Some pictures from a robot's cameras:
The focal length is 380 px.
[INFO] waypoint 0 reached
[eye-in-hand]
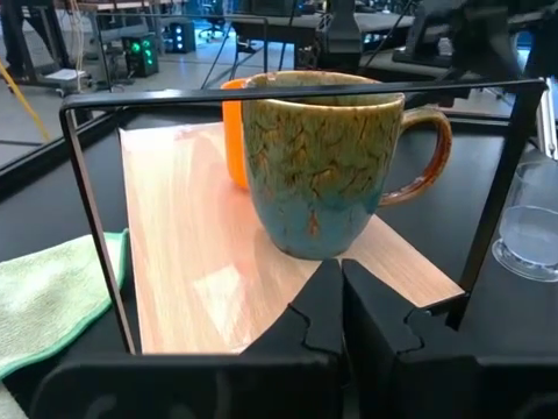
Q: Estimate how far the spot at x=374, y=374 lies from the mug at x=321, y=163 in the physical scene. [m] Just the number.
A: 0.154
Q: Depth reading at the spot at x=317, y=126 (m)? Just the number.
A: 0.203
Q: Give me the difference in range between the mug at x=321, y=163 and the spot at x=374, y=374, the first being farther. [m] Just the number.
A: 0.143
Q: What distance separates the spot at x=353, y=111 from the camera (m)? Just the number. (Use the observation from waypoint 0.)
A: 0.200
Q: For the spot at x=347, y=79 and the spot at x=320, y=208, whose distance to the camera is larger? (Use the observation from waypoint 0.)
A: spot at x=347, y=79
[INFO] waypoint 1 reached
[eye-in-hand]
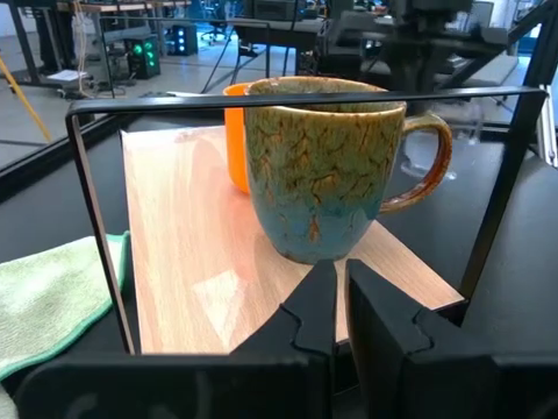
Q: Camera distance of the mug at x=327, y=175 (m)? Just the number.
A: 0.216
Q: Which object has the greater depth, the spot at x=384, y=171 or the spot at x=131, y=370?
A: spot at x=384, y=171
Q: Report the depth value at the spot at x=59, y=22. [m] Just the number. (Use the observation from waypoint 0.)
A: 3.765
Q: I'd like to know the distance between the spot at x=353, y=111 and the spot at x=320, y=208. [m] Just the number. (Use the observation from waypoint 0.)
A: 0.062
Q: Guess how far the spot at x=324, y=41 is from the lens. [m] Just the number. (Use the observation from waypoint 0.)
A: 0.642
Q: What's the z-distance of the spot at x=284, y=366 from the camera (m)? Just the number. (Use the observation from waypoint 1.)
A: 0.035
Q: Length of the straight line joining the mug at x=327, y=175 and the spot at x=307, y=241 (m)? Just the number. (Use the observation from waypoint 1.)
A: 0.053
